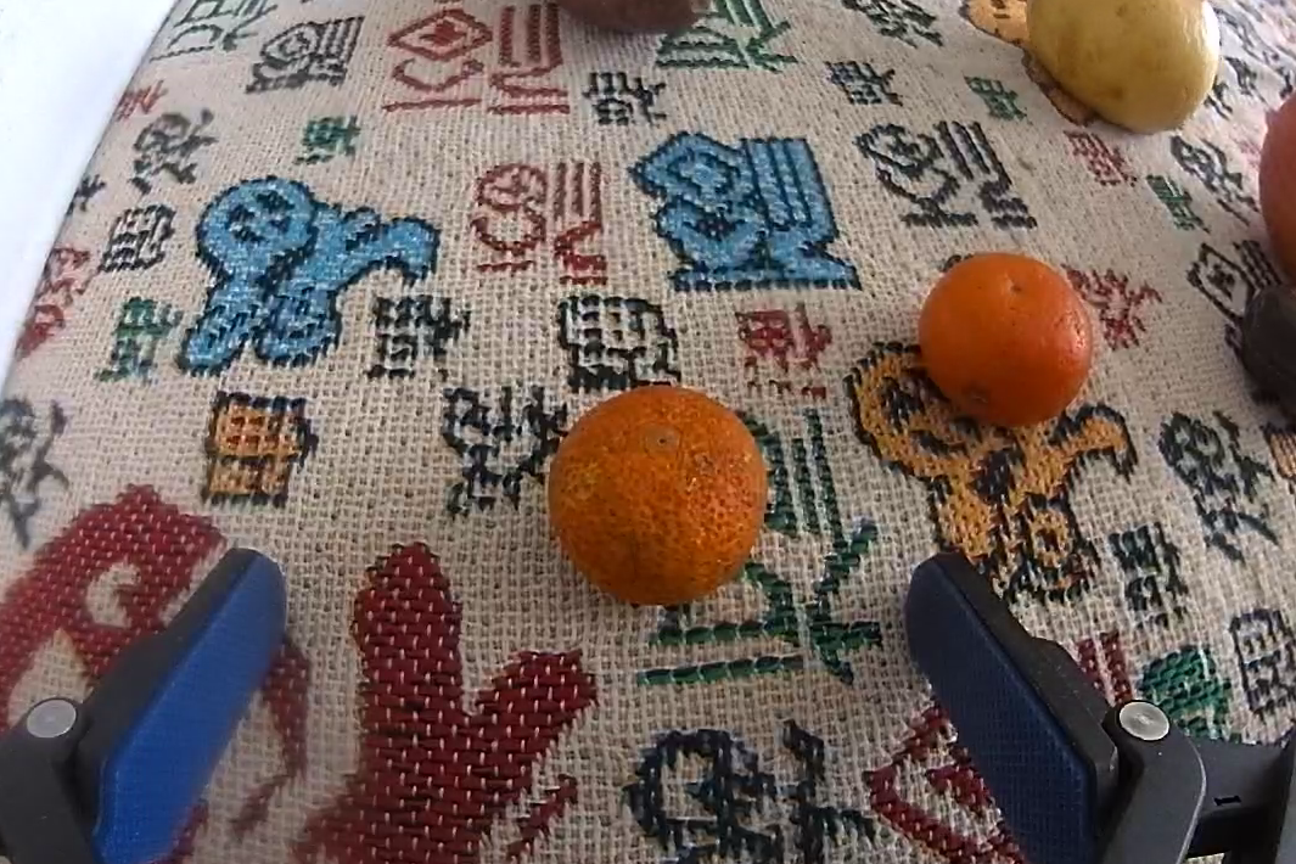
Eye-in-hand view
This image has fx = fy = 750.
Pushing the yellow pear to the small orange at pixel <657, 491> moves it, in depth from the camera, closer
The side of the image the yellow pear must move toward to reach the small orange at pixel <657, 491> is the left.
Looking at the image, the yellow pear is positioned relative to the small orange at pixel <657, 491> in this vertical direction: up.
